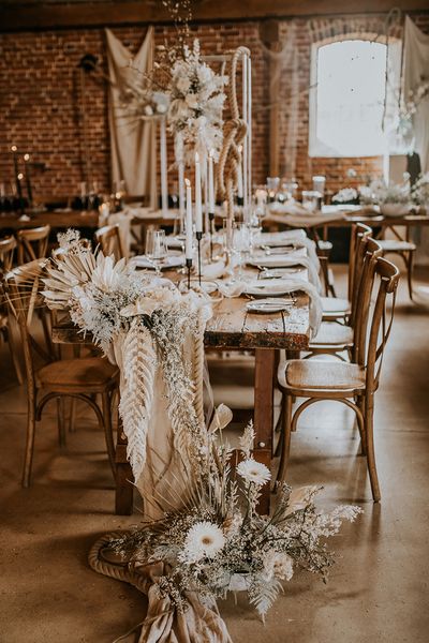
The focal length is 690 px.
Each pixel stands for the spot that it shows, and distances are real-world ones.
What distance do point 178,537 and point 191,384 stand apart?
0.47 m

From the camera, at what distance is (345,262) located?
26.8 feet

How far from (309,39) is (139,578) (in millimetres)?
7304

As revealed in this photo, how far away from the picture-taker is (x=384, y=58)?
320 inches

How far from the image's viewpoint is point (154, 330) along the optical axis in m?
2.16

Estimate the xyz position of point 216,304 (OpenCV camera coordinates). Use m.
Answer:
(0.01, -0.07, 2.75)

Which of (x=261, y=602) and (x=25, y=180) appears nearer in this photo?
(x=261, y=602)

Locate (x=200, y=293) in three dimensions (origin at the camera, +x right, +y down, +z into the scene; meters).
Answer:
(-0.06, -0.11, 2.73)

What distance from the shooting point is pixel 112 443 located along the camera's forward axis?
282 cm

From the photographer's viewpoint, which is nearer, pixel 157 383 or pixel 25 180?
pixel 157 383

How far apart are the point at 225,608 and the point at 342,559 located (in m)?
0.46

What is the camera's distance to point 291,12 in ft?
25.9

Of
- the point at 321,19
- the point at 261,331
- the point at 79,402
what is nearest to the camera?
the point at 261,331

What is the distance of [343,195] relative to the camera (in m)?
6.94

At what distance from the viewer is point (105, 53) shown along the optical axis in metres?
8.44

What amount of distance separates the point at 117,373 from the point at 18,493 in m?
0.64

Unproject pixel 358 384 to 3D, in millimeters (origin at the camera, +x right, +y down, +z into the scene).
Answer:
(564, 246, 2699)

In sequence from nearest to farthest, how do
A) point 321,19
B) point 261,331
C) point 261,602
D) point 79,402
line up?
point 261,602 < point 261,331 < point 79,402 < point 321,19

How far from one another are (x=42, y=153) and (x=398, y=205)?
4.97 metres

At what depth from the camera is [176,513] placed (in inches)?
88.9

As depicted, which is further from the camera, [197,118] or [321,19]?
[321,19]

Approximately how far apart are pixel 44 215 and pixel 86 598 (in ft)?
15.4

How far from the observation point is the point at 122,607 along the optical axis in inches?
83.4
